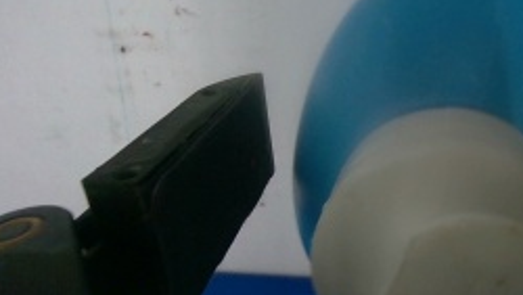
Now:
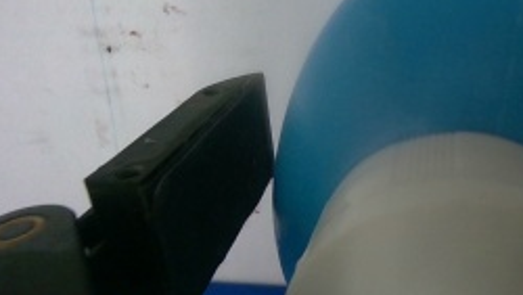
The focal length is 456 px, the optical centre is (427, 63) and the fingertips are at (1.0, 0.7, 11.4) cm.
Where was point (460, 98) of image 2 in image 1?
[450, 82]
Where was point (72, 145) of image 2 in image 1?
[86, 141]
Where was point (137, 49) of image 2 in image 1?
[149, 49]
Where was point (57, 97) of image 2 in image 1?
[72, 95]
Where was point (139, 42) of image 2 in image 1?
[151, 43]
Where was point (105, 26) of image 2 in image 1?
[119, 27]
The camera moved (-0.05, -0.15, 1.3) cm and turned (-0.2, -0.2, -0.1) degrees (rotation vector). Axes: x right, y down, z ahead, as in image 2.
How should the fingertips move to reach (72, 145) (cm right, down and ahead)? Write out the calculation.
Match in image 1: (86, 141)
Lens distortion: small
Corrected for the turn = (86, 141) rotated by (0.2, 0.2, 0.1) degrees = (89, 139)
Shift in x = 89 − 72 = 17 px
Pixels from centre = 89 − 427 = -338 px
Depth = (focal length × move right − pixels from centre × move ahead) ÷ shift = (456 × (-0.05) − (-338) × 1.3) ÷ 17 = (-22.8 − (-439.4)) ÷ 17 = 416.6 ÷ 17 = 24.5 cm
Right of the camera ≈ -19.3 cm
Down from the camera ≈ 4.4 cm
From the fingertips = (right, down, depth) − fingertips = (-19.3, 4.4, 24.5) − (1.0, 0.7, 11.4) = (-20.3, 3.7, 13.1) cm
Between the fingers? no
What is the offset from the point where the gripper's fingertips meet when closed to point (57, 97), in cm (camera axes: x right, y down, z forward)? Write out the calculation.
Match in image 1: (72, 95)
Lens distortion: small
Corrected for the turn = (72, 95) rotated by (0.2, 0.2, 0.1) degrees = (75, 93)
Shift in x = 75 − 57 = 18 px
Pixels from centre = 75 − 427 = -352 px
Depth = (focal length × move right − pixels from centre × move ahead) ÷ shift = (456 × (-0.05) − (-352) × 1.3) ÷ 18 = (-22.8 − (-457.6)) ÷ 18 = 434.8 ÷ 18 = 24.2 cm
Right of the camera ≈ -19.9 cm
Down from the camera ≈ 1.8 cm
From the fingertips = (right, down, depth) − fingertips = (-19.9, 1.8, 24.2) − (1.0, 0.7, 11.4) = (-20.9, 1.1, 12.8) cm
Between the fingers? no
